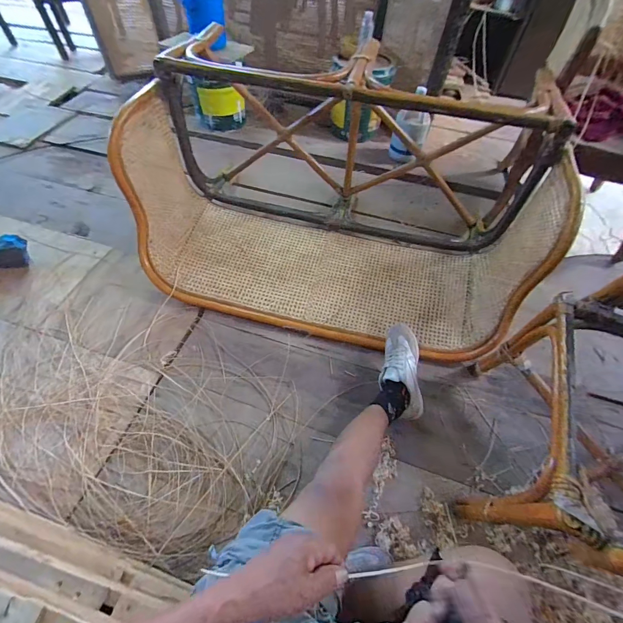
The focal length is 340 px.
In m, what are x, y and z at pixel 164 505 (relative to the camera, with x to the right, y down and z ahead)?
(-0.346, 0.456, 0.793)

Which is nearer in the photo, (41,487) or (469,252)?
(41,487)

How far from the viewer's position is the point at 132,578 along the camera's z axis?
0.608 metres

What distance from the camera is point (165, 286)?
1.131 metres

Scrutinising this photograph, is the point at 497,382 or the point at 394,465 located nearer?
the point at 394,465

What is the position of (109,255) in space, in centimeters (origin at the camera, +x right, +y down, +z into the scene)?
(-76.6, -21.4, 127.9)

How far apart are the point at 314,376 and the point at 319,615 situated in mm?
621

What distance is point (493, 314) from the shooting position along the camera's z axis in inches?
40.34

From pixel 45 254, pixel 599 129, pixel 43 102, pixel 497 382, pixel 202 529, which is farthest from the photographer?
pixel 43 102

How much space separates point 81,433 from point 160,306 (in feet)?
1.386

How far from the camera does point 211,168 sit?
149.6 cm

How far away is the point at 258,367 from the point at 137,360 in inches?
14.19

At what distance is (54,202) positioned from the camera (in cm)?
143.5

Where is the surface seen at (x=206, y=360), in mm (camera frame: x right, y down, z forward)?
(-319, 149, 1023)

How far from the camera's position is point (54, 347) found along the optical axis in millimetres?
1020

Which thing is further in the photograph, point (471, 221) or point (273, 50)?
point (273, 50)

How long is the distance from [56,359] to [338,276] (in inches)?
35.46

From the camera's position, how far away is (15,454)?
0.837m

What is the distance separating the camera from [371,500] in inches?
32.70

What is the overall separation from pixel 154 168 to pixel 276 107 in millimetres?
1011

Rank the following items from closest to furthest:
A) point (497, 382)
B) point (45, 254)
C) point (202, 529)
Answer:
point (202, 529) → point (497, 382) → point (45, 254)

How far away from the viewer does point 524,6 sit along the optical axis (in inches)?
72.89

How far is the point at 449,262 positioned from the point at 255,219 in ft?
2.349
